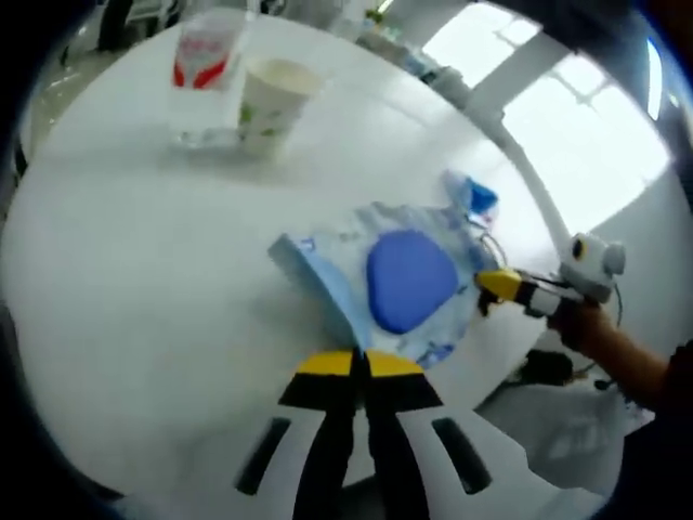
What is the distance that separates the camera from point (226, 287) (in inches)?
5.19

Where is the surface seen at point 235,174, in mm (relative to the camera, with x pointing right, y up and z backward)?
(-101, 68, -167)

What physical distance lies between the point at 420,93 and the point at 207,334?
95.0 cm

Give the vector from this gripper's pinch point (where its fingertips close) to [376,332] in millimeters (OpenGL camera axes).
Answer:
(17, -2, -27)

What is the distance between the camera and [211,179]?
153 mm

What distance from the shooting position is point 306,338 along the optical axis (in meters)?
0.15

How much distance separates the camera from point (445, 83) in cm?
171.3

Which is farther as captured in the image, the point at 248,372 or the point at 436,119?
the point at 436,119

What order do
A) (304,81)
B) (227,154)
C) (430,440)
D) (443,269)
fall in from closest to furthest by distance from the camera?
1. (430,440)
2. (304,81)
3. (227,154)
4. (443,269)

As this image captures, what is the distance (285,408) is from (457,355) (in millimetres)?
216

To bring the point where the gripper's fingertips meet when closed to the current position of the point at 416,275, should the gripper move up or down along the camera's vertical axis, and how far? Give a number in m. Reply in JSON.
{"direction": "up", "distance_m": 0.034}

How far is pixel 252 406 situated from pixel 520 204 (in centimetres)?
113.8

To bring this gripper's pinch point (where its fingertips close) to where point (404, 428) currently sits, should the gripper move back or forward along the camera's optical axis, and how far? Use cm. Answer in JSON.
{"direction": "back", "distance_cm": 7.5}

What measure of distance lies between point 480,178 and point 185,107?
0.67 m

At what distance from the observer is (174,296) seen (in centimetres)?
10.9

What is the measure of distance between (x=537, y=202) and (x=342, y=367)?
8.602ft

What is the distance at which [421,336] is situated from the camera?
0.555 ft

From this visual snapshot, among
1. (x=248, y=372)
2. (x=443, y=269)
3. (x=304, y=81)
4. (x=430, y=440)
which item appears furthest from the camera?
(x=443, y=269)

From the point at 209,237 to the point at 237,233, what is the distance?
2.2cm

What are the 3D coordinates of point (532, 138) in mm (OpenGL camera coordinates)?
(1968, 1305, -1743)

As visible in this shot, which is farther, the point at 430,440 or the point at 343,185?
the point at 343,185

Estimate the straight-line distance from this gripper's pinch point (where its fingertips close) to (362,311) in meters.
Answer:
0.03

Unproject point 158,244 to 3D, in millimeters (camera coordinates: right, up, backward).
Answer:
(-133, 7, -113)

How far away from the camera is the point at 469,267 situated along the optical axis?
23.2cm

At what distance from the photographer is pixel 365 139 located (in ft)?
0.98

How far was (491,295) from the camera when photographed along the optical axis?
0.28 m
